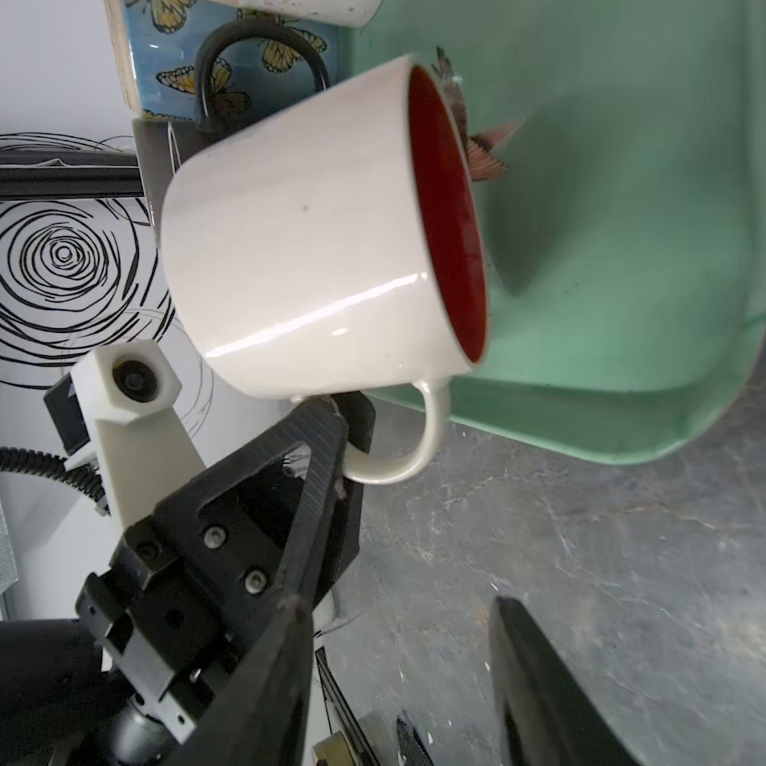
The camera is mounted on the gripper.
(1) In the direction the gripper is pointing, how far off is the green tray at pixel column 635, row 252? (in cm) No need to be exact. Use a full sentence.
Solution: The approach depth from the fingertips to the green tray at pixel column 635, row 252 is about 6cm.
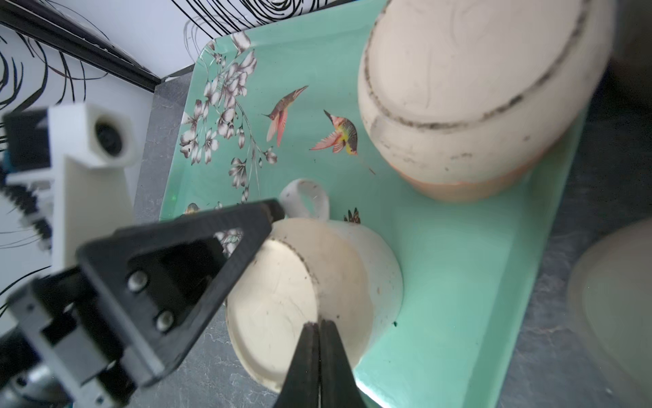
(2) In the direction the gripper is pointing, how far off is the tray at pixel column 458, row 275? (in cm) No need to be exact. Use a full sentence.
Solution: The approach depth from the fingertips to the tray at pixel column 458, row 275 is about 5cm.
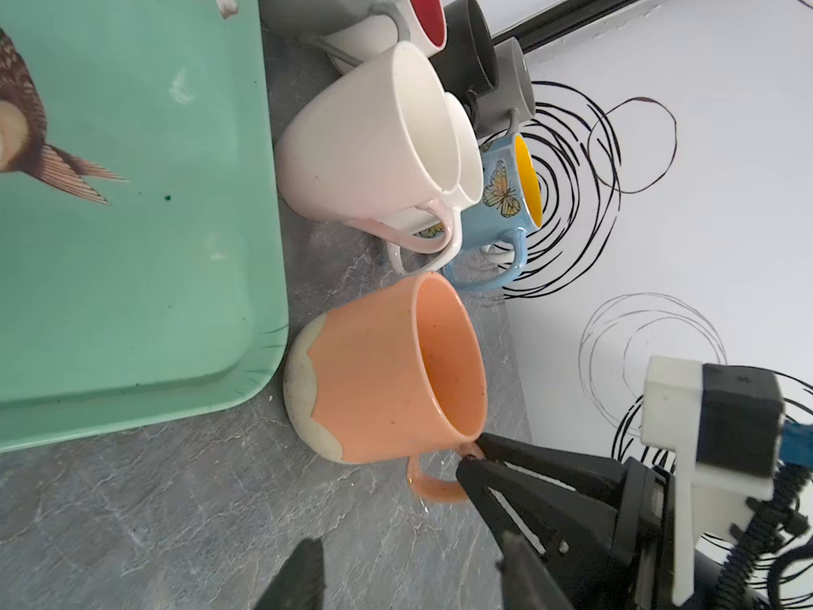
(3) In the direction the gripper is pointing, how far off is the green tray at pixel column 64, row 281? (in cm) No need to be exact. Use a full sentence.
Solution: The approach depth from the fingertips to the green tray at pixel column 64, row 281 is about 9cm.
